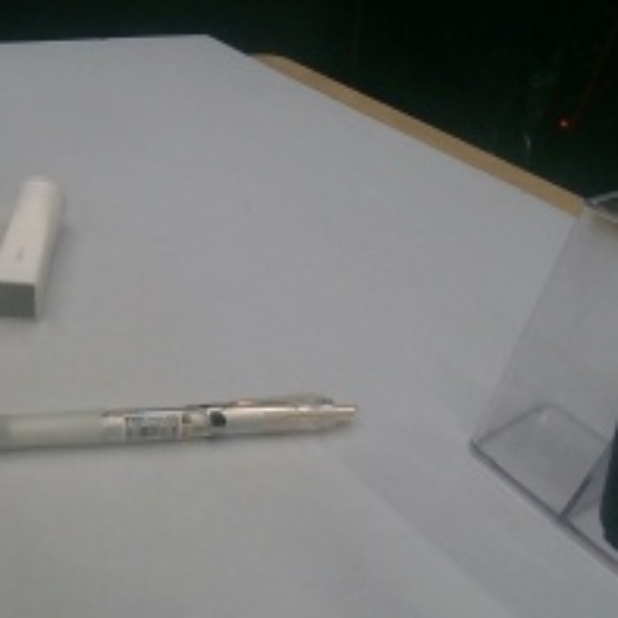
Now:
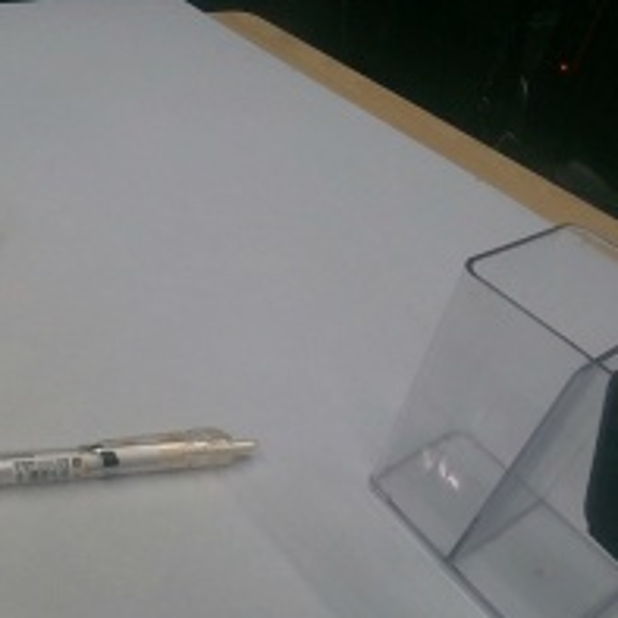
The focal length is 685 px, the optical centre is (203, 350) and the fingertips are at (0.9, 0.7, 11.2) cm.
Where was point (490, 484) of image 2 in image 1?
[594, 450]
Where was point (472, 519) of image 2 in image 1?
[582, 480]
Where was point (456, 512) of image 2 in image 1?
[564, 475]
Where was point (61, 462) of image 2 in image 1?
[170, 420]
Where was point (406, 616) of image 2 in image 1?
[527, 568]
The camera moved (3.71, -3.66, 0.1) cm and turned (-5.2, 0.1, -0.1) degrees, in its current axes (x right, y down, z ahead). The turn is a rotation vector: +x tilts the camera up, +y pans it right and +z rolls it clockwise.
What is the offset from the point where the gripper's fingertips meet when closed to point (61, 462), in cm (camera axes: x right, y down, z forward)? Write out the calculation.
Match in image 1: (170, 420)
Lens distortion: small
With the camera's turn undone = (170, 420) rotated by (5.2, -0.1, 0.1) degrees = (169, 358)
Disparity in x = 169 - 61 = 108 px
Pixels from centre = 169 - 203 = -34 px
Depth = (focal length · move right - pixels from centre · move ahead) / disparity = (685 · 3.71 - (-34) · 0.1) / 108 = (2541.35 - (-3.4)) / 108 = 2544.75 / 108 = 23.6 cm
Right of the camera = (x - centre x) · depth / focal length = (61 - 203) · 23.6 / 685 = -4.9 cm
Down from the camera = (y - centre y) · depth / focal length = (462 - 350) · 23.6 / 685 = 3.9 cm
Offset = (right, down, depth) - fingertips = (-4.9, 3.9, 23.6) - (0.9, 0.7, 11.2) = (-5.8, 3.2, 12.4) cm
Between the fingers? no
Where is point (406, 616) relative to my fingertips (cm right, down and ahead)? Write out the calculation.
Match in image 1: (527, 568)
Lens distortion: small
With the camera's turn undone = (527, 568) rotated by (5.2, -0.1, 0.1) degrees = (517, 502)
Disparity in y = 502 - 616 = -114 px
Pixels from centre = 502 - 350 = 152 px
Depth = (focal length · move down - pixels from centre · move ahead) / disparity = (685 · (-3.66) - 152 · 0.1) / (-114) = (-2507.1 - 15.2) / (-114) = -2522.3 / (-114) = 22.1 cm
Right of the camera = (x - centre x) · depth / focal length = (406 - 203) · 22.1 / 685 = 6.5 cm
Down from the camera = (y - centre y) · depth / focal length = (616 - 350) · 22.1 / 685 = 8.6 cm
Offset = (right, down, depth) - fingertips = (6.5, 8.6, 22.1) - (0.9, 0.7, 11.2) = (5.6, 7.9, 10.9) cm
Between the fingers? no
